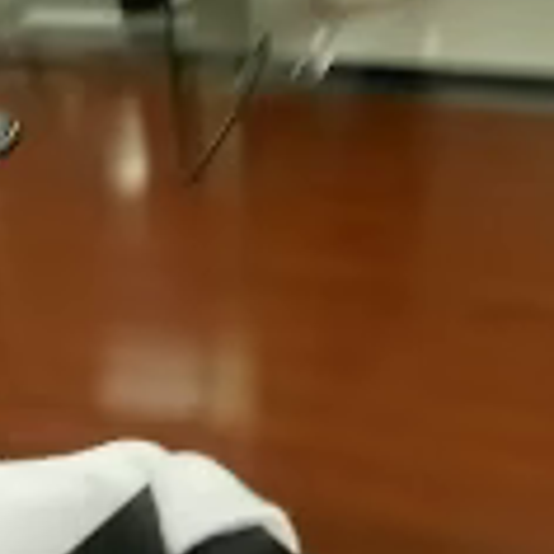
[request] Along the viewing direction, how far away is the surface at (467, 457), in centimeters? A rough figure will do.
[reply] Seen from the camera, the surface at (467, 457) lies at a depth of 183 centimeters.
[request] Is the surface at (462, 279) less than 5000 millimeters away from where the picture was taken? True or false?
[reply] True.
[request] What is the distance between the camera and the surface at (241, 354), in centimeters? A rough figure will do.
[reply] The distance from the camera to the surface at (241, 354) is 209 centimeters.
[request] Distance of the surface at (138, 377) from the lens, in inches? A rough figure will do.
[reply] The surface at (138, 377) sits 80 inches from the camera.
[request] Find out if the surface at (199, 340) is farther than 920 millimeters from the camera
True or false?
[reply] True.
